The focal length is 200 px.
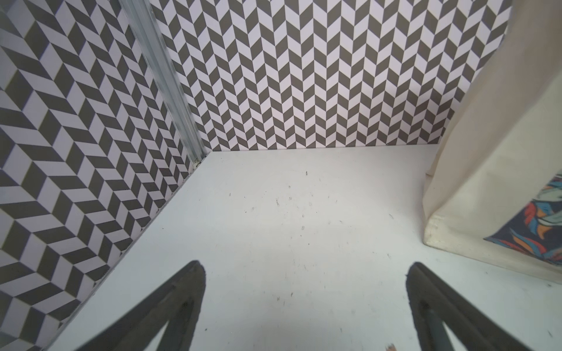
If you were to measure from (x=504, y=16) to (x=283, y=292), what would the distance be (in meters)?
0.597

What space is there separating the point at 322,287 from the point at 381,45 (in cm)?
43.2

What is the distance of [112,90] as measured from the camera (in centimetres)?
32.9

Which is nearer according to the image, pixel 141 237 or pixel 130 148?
pixel 141 237

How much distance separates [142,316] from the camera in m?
0.061

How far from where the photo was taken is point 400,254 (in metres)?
0.251

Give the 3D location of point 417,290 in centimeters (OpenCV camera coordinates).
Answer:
(5.6, 4.5, 8.4)

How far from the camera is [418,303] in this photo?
0.084m

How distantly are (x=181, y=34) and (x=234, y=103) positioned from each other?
15.8 cm

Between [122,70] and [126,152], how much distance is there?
136 millimetres

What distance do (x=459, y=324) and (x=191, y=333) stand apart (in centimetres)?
9.9

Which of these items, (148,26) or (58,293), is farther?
(148,26)

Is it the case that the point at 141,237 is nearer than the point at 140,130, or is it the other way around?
the point at 141,237

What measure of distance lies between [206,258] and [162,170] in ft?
0.898

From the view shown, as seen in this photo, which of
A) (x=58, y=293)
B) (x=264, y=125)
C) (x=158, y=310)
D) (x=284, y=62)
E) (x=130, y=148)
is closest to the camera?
(x=158, y=310)

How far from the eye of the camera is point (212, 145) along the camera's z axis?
539 millimetres

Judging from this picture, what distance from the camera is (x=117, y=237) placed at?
337mm

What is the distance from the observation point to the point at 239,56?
0.422m

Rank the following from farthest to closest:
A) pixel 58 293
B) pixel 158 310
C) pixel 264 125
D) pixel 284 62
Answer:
pixel 264 125 > pixel 284 62 > pixel 58 293 > pixel 158 310

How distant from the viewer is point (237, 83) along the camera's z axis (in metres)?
0.450

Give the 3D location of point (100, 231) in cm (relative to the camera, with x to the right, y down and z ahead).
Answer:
(-29.6, 8.0, 31.0)

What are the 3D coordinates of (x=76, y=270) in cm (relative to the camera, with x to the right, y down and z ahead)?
(-30.0, 12.3, 27.8)

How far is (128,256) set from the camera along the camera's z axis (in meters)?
0.276
